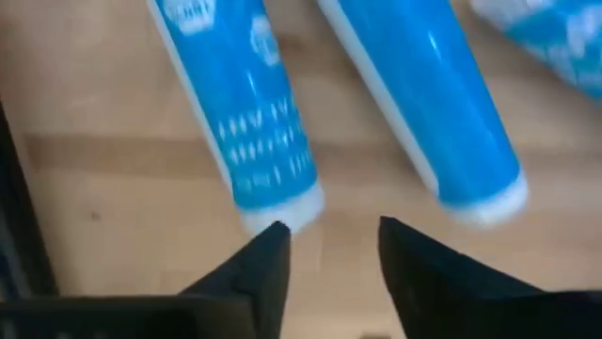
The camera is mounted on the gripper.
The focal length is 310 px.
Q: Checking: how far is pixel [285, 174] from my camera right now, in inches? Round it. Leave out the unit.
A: 6
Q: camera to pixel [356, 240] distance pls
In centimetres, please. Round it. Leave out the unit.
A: 22
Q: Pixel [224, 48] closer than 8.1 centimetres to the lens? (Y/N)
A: N
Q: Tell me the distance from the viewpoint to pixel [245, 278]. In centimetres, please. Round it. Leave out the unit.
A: 6
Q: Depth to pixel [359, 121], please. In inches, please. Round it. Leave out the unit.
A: 7
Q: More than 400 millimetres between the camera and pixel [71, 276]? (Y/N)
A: N
